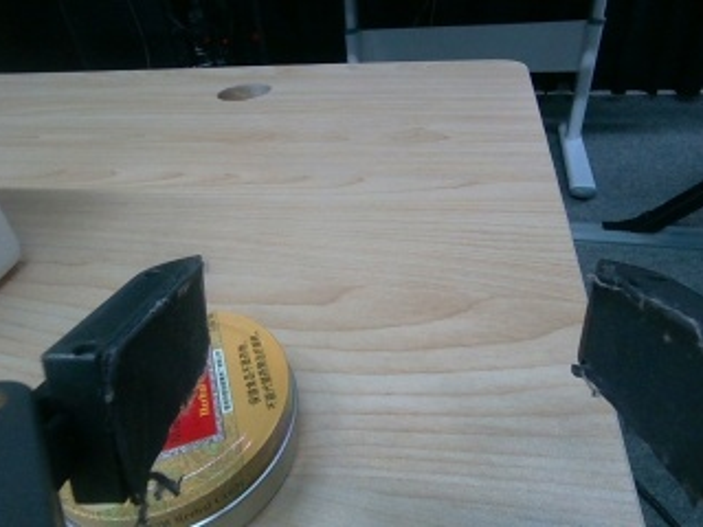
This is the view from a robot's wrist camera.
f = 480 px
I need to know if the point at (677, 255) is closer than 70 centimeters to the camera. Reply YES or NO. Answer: NO.
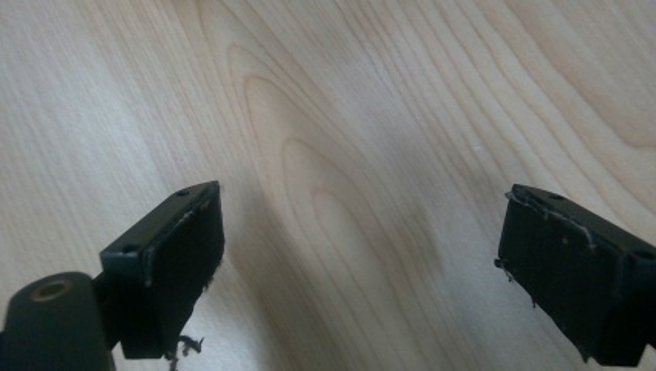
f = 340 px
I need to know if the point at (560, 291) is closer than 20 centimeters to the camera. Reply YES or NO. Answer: YES.
